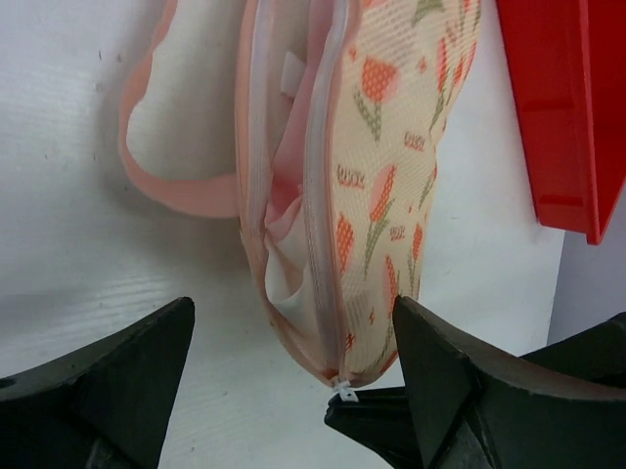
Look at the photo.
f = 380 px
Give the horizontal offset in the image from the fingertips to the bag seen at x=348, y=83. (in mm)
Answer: right: 19 mm
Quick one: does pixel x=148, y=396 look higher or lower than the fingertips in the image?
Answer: lower
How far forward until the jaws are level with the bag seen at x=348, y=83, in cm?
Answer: 5.2 cm
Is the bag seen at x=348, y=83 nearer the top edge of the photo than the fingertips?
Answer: yes
